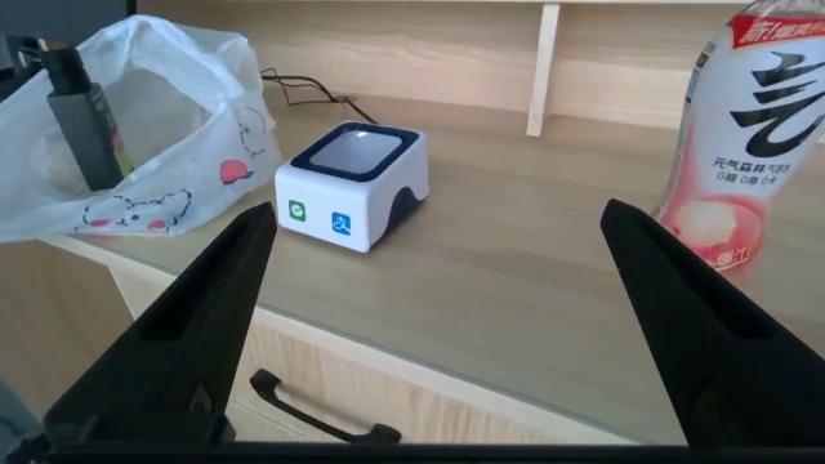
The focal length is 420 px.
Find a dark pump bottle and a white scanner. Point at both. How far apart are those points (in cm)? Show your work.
Dark pump bottle: pixel (79, 110), depth ~ 41.2 cm
White scanner: pixel (351, 184), depth ~ 32.3 cm
Offset across the image ~ 29.4 cm
Depth offset = 41.2 - 32.3 = 8.9 cm
Straight-line distance = sqrt(offset across the image**2 + depth offset**2) = sqrt(29.4**2 + 8.9**2) = 30.7 cm
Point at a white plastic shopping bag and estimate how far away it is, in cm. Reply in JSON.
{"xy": [169, 168], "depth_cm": 38.9}
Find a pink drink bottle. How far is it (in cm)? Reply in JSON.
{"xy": [756, 129], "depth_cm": 21.3}
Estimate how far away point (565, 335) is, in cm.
26.9
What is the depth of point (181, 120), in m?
0.57
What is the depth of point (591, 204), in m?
0.41
